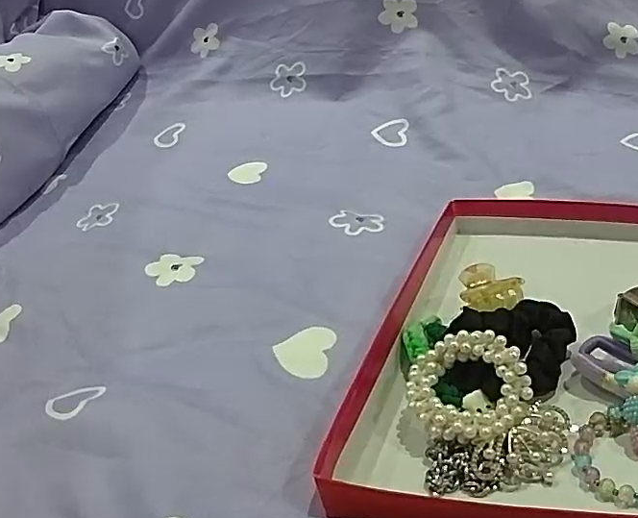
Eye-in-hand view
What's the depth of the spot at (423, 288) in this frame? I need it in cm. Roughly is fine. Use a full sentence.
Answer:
The picture puts the spot at (423, 288) at a depth of 38 centimetres.
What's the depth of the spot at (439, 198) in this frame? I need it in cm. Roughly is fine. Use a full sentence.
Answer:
The picture puts the spot at (439, 198) at a depth of 49 centimetres.
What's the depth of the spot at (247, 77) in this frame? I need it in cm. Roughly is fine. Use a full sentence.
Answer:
The picture puts the spot at (247, 77) at a depth of 67 centimetres.
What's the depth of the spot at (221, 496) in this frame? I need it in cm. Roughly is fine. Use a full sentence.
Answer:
The picture puts the spot at (221, 496) at a depth of 24 centimetres.
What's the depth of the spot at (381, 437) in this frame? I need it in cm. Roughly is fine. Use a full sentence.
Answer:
The picture puts the spot at (381, 437) at a depth of 28 centimetres.
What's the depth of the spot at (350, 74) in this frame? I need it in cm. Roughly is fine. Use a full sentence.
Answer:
The picture puts the spot at (350, 74) at a depth of 62 centimetres.
